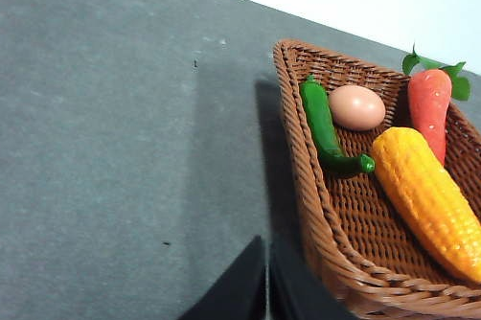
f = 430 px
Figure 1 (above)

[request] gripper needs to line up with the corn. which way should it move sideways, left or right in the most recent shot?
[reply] right
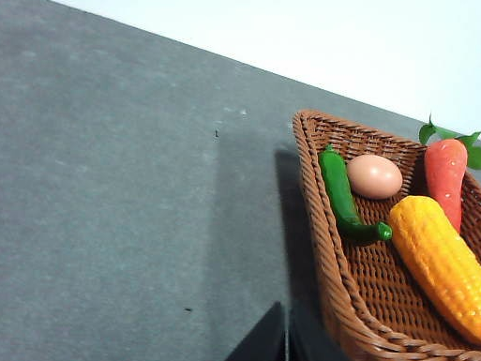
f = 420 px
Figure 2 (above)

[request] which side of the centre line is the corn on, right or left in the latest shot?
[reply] right
